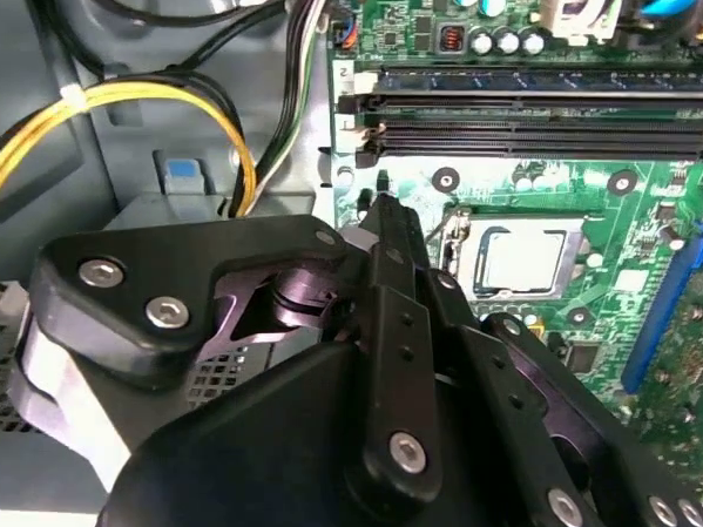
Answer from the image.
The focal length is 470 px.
[request] Is it the case that the spot at 668,241 is closer to the camera than the spot at 32,160?
[reply] nope
[request] Report the depth value at the cpu at 525,259.
[reply] about 0.215m
[request] Find the distance between the spot at 404,151 and the camera.
[reply] about 0.190m
[request] Report the depth value at the spot at 313,200.
[reply] about 0.218m
[request] Tell me the distance from the viewpoint to the spot at 285,6.
[reply] about 0.169m
[request] 0.4m: is the spot at 365,98 farther than that from the camera?
[reply] nope
[request] Depth of the spot at 318,0 from the viewer?
[reply] about 0.156m
